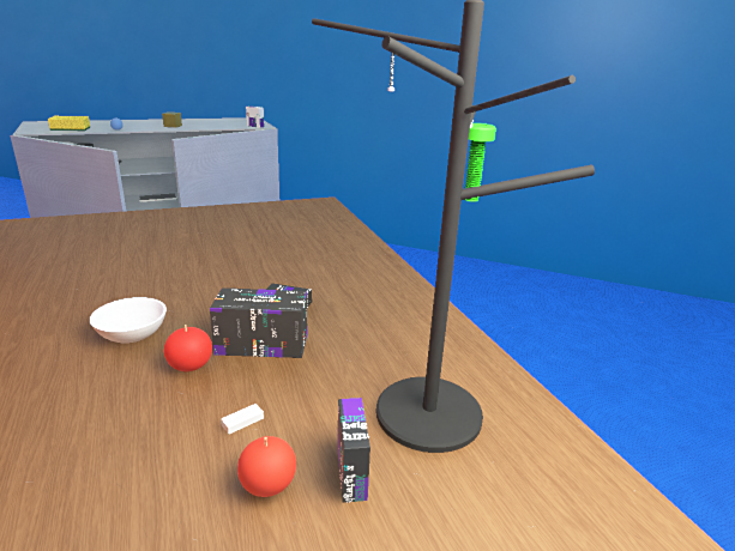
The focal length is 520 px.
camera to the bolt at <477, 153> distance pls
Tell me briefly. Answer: Somewhere near 0.63 m.
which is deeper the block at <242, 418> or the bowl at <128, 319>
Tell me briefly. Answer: Looks like the bowl.
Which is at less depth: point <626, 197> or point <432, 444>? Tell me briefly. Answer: Point <432, 444> is closer.
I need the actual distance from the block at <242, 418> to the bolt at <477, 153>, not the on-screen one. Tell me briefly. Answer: I get 0.43 m.
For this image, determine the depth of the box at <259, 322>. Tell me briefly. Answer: Somewhere near 0.75 m.
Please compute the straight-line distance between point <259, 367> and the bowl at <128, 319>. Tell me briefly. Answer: Roughly 0.25 m.
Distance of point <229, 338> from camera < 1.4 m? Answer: yes
